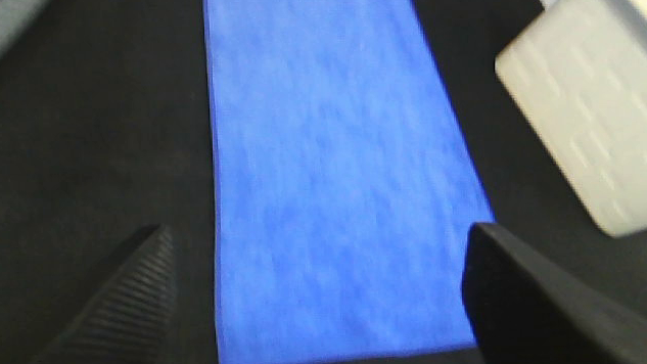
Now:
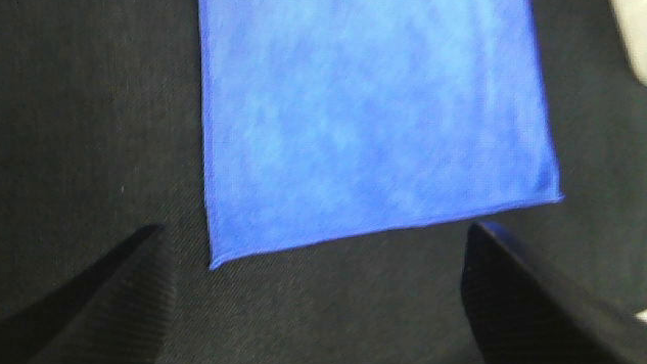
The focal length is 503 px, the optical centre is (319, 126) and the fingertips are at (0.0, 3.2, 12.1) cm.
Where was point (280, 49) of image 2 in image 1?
[272, 212]
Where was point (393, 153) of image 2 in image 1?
[370, 291]
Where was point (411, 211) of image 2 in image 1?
[391, 340]
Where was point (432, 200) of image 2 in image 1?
[411, 332]
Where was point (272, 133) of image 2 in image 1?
[267, 273]
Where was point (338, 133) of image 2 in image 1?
[322, 274]
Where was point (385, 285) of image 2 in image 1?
out of view
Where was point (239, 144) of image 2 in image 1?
[242, 281]
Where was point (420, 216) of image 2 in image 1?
[401, 345]
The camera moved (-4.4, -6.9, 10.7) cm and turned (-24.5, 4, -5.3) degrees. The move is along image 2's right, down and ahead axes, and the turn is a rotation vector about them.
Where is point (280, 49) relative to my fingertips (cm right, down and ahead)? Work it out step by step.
Same point in image 1: (272, 212)
Lens distortion: small
With the camera's turn undone = (272, 212) rotated by (24.5, -4, 5.3) degrees = (237, -14)
Parallax in y = -14 - 49 = -63 px
Pixels from centre = -14 - 126 = -140 px
Depth = (focal length * move down - pixels from centre * move ahead) / parallax = (503 * (-6.9) - (-140) * 10.7) / (-63) = (-3470.7 - (-1498)) / (-63) = -1972.7 / (-63) = 31.3 cm
Right of the camera = (x - centre x) * depth / focal length = (280 - 319) * 31.3 / 503 = -2.4 cm
Down from the camera = (y - centre y) * depth / focal length = (49 - 126) * 31.3 / 503 = -4.8 cm
Offset = (right, down, depth) - fingertips = (-2.4, -4.8, 31.3) - (0.0, 3.2, 12.1) = (-2.4, -8.0, 19.2) cm
Between the fingers? no
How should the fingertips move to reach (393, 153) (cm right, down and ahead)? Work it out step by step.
Same point in image 1: (370, 291)
Lens distortion: small
With the camera's turn undone = (370, 291) rotated by (24.5, -4, 5.3) degrees = (328, 72)
Parallax in y = 72 - 153 = -81 px
Pixels from centre = 72 - 126 = -54 px
Depth = (focal length * move down - pixels from centre * move ahead) / parallax = (503 * (-6.9) - (-54) * 10.7) / (-81) = (-3470.7 - (-577.8)) / (-81) = -2892.9 / (-81) = 35.7 cm
Right of the camera = (x - centre x) * depth / focal length = (393 - 319) * 35.7 / 503 = 5.3 cm
Down from the camera = (y - centre y) * depth / focal length = (153 - 126) * 35.7 / 503 = 1.9 cm
Offset = (right, down, depth) - fingertips = (5.3, 1.9, 35.7) - (0.0, 3.2, 12.1) = (5.3, -1.3, 23.6) cm
Between the fingers? no
